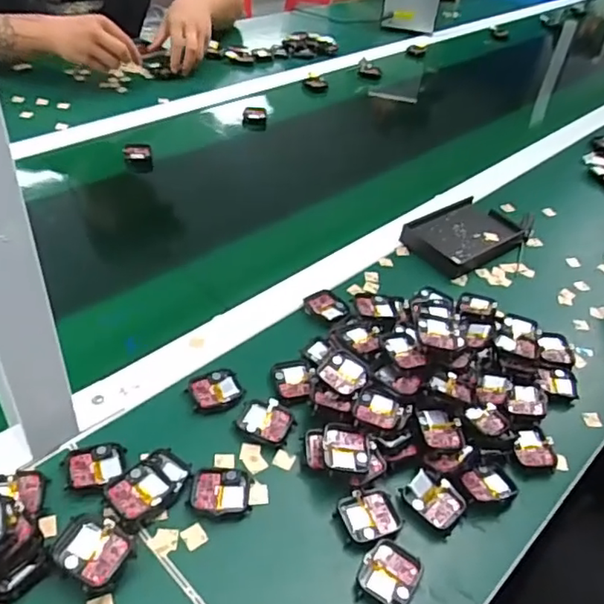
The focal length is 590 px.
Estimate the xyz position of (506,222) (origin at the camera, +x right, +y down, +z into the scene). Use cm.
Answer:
(25.9, -10.1, 75.3)

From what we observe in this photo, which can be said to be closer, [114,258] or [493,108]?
[114,258]

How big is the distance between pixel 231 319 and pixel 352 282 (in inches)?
5.91

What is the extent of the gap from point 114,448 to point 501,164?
27.68 inches

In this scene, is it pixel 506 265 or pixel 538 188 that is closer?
pixel 506 265

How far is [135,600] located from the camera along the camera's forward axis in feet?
1.281

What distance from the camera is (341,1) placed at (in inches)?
63.73

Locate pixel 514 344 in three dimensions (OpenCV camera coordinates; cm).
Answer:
(20.1, 4.0, 56.0)

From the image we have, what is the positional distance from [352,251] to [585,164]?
1.519 feet

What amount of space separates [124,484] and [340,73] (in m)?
0.913

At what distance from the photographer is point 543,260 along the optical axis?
2.398ft

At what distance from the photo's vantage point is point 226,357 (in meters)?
0.549

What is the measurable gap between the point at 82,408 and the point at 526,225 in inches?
23.07

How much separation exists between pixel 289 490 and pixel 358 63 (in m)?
0.919

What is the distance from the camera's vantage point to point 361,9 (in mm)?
1585

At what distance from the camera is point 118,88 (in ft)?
3.294

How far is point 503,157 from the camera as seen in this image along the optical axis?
92.3cm

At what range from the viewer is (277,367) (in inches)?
21.44

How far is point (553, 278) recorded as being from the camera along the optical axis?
70.6 cm

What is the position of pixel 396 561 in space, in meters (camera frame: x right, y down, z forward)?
(0.066, 0.183, 0.418)

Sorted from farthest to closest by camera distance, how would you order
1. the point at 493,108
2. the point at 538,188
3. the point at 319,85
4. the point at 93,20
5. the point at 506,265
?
the point at 493,108
the point at 319,85
the point at 93,20
the point at 538,188
the point at 506,265

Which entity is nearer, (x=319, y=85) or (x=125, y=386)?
(x=125, y=386)

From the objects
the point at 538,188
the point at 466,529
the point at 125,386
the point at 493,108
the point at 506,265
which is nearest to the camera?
the point at 466,529
